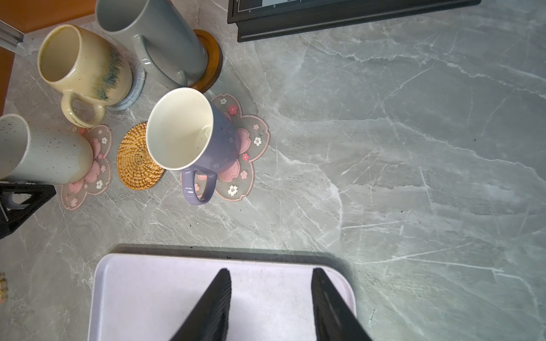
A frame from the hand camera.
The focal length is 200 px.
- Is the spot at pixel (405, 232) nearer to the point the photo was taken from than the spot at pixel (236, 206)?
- yes
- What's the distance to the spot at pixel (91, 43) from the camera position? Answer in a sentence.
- I'd say 0.275 meters.
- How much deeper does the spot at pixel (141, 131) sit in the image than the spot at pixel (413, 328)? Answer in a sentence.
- That's about 0.118 meters.
